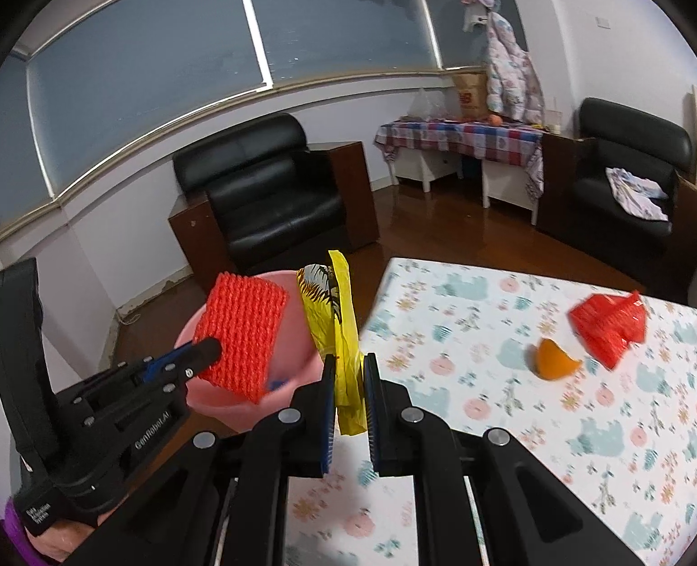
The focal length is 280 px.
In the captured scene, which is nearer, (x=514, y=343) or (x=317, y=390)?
(x=317, y=390)

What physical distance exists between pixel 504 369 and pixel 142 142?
183.0 centimetres

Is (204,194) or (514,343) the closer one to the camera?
(514,343)

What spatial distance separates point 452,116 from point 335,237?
4.299 ft

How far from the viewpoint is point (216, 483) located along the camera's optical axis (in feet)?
0.170

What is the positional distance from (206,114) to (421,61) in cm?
179.3

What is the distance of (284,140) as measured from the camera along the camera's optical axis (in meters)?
1.439

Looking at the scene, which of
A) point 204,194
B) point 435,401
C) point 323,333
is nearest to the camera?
point 323,333

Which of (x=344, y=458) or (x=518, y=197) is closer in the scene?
(x=344, y=458)

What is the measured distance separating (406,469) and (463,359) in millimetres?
215

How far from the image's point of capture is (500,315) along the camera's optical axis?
11.03 inches

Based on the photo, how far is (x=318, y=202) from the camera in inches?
46.86

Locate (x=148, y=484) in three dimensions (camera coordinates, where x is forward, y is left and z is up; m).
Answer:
(0.041, 0.050, -0.049)

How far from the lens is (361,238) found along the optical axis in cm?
136.8

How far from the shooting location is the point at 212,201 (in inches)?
51.24

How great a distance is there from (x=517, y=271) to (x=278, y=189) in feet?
4.177

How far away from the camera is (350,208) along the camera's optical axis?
125.5cm

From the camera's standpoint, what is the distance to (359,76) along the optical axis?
5.164ft

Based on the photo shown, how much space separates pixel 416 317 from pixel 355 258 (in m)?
1.075

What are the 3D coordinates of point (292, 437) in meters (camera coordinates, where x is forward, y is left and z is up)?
(0.069, 0.016, -0.043)

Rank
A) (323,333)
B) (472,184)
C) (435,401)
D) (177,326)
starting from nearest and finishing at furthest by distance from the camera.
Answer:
1. (323,333)
2. (435,401)
3. (177,326)
4. (472,184)

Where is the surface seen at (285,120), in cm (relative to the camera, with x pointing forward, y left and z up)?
(144.3, 37.7, 98.2)

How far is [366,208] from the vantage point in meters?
1.300
